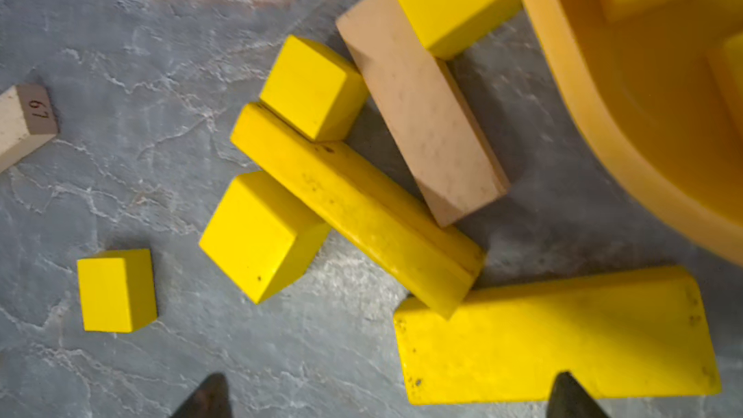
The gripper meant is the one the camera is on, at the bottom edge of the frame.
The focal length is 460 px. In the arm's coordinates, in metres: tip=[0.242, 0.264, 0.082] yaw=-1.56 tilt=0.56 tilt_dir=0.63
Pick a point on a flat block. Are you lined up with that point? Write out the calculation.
Flat block: at (556, 336)
Going straight down, the gripper lands at: (446, 310)
Gap right in the picture ≈ 0.033 m
Gap up in the picture ≈ -0.003 m
Picture right, in the arm's axes = (cos(yaw), sin(yaw)) = (cos(-1.56), sin(-1.56)) = (0.011, -1.000)
Picture up, in the arm's axes = (-sin(yaw), cos(yaw)) = (1.000, 0.011)
Move = gap right · picture right + gap up · picture up = 0.033 · (0.011, -1.000) + (-0.003) · (1.000, 0.011) = (-0.003, -0.033) m
New position = tip + move = (0.242, 0.264) + (-0.003, -0.033) = (0.239, 0.231) m
Length of the move = √((-0.003)² + (-0.033)²) = 0.033 m
Lined up (within 0.02 m)? 0.033 ≥ 0.02, so no
